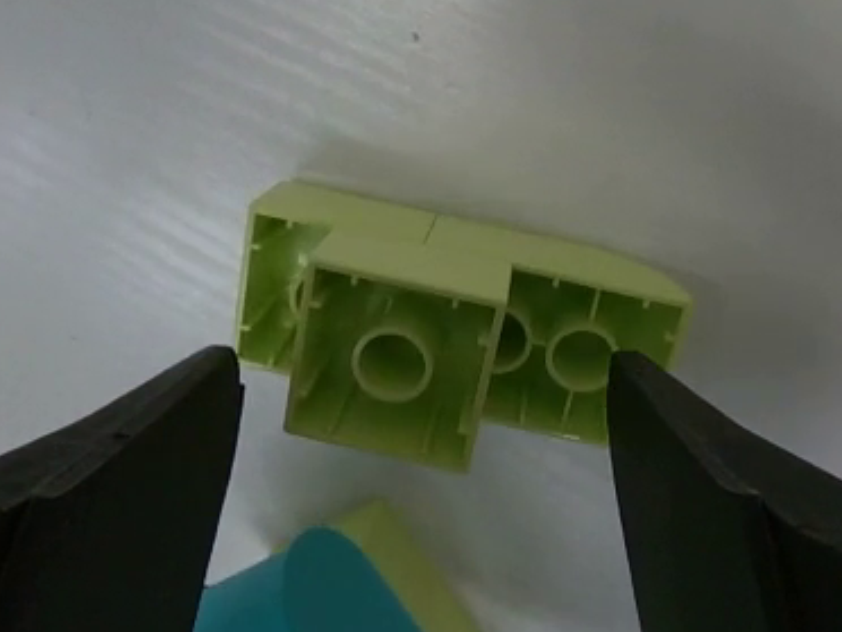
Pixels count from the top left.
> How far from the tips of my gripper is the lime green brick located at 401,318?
approximately 1.2 cm
